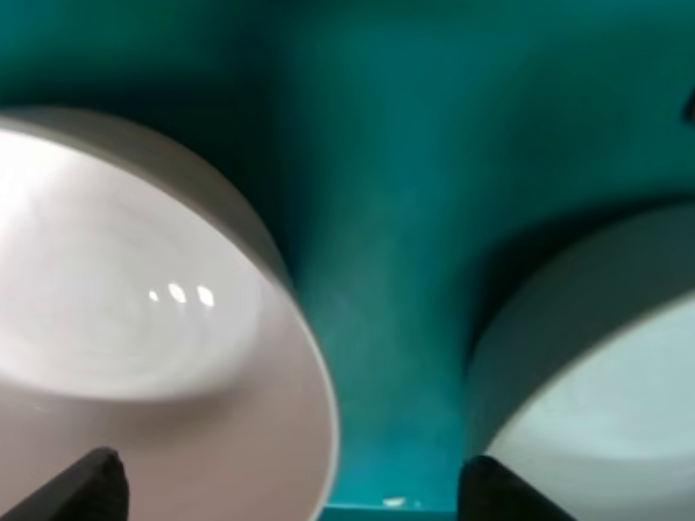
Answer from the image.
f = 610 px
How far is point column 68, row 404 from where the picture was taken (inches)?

Its depth is about 6.2 inches.

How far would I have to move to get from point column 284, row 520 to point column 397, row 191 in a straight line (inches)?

Approximately 2.9 inches.

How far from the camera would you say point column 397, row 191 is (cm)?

I'd estimate 13.7 centimeters.

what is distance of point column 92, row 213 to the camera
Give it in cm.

Maybe 13.1 centimeters.

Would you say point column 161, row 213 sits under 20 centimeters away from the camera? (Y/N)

Y

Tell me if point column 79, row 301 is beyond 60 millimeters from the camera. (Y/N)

Y

